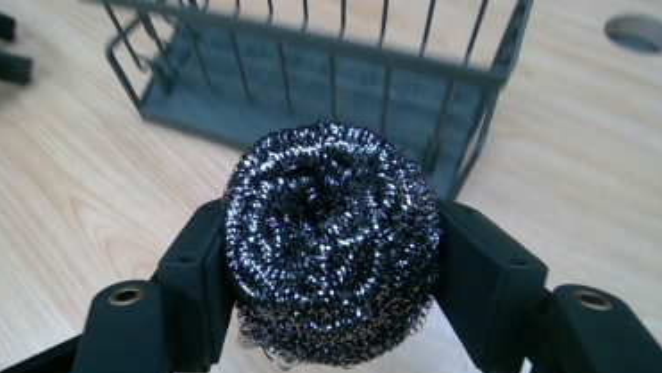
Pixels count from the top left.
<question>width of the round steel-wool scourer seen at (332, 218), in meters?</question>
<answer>0.047m</answer>
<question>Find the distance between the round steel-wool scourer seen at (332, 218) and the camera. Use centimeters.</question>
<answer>8.4cm</answer>
